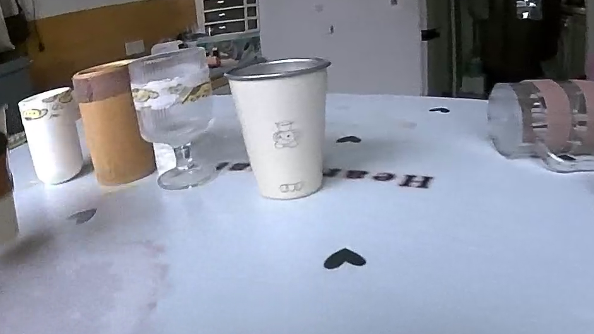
What gripper opening do I need for the white printed cup at (277,96) (centimetres)? 6.2 cm
How do the white printed cup at (277,96) and the brown-sleeved cup at (119,153) compare, which is closer to the camera? the white printed cup
